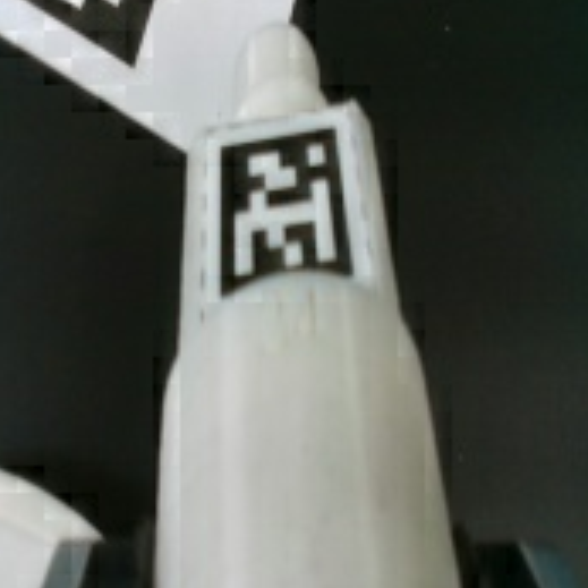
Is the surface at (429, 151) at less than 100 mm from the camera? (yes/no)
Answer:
no
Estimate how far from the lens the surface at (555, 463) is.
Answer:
186 mm
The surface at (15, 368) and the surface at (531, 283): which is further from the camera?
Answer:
the surface at (531, 283)
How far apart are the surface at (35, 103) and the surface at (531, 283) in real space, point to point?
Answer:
181 mm
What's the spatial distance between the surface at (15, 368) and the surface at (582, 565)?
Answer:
186 mm
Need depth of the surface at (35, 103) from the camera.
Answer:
185 mm
